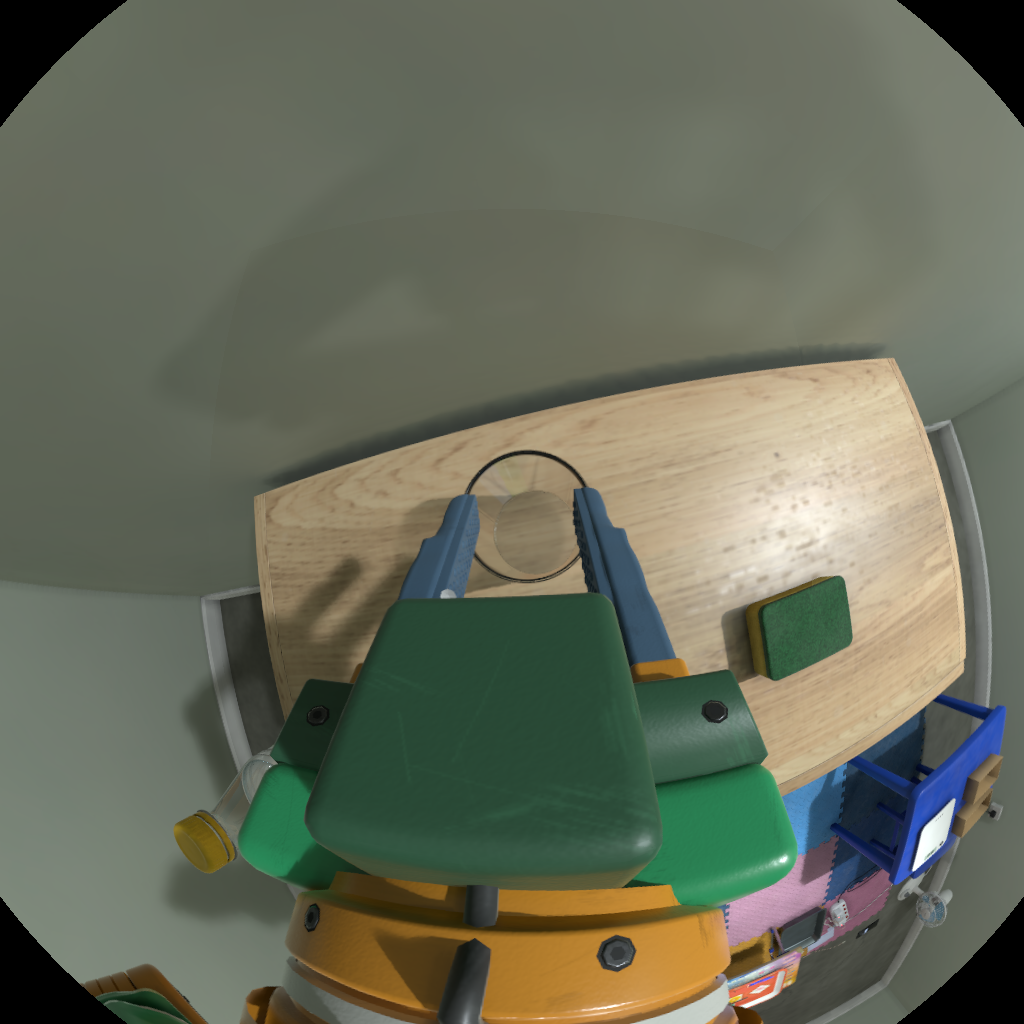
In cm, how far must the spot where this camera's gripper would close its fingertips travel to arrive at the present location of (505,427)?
18.1

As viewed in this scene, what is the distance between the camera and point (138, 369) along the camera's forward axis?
0.153 meters

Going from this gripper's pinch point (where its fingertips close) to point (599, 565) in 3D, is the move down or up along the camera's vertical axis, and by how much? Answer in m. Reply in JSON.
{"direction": "down", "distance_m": 0.017}

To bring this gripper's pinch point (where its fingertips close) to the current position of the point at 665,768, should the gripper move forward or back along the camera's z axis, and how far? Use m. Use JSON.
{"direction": "back", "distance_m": 0.125}

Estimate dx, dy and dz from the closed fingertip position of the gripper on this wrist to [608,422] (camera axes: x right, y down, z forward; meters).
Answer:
(0.078, -0.076, 0.154)

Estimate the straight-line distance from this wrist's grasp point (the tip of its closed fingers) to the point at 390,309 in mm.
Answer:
143

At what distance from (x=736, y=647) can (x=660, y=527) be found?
0.125 metres

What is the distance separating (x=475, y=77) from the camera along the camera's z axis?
75 mm

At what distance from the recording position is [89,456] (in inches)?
7.76

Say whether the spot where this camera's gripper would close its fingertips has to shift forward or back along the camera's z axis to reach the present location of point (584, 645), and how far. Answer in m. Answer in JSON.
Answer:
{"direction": "back", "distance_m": 0.128}

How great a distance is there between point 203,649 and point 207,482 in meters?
1.253

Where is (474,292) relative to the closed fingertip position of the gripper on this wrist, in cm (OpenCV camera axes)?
(-2.8, -12.7, 3.2)

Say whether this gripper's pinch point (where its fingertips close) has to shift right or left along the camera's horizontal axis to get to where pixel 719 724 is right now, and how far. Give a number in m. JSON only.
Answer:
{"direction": "right", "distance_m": 0.027}

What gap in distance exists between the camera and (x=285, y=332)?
18.6cm

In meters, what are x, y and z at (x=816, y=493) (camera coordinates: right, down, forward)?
(0.287, -0.017, 0.285)

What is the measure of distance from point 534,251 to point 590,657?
0.684 feet

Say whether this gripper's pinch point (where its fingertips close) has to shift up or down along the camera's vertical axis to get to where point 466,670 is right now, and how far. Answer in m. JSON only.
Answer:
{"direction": "down", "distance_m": 0.019}

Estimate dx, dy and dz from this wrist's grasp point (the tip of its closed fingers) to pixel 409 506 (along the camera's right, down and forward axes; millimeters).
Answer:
(-96, -3, 164)

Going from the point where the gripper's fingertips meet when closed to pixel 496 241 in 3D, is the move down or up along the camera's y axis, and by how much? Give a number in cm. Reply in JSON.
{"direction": "up", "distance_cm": 13.8}

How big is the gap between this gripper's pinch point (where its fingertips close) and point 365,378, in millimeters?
174
